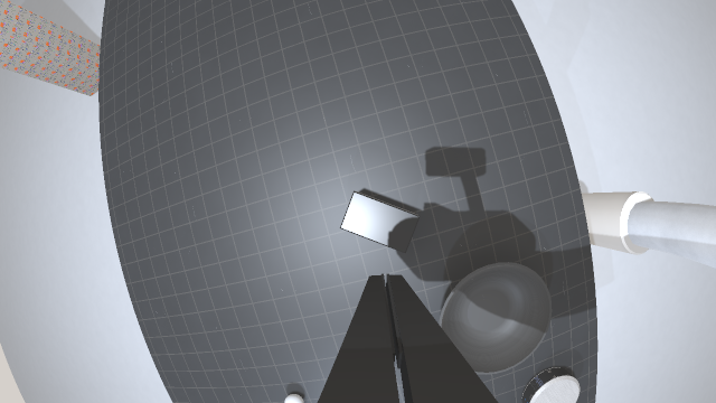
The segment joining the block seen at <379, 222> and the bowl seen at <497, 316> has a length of 0.200 m.
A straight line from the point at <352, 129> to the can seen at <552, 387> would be 0.434 m long.
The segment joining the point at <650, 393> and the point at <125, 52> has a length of 2.696 m.
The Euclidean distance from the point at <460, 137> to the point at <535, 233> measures 0.155 m.
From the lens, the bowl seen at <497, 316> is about 0.358 m away.
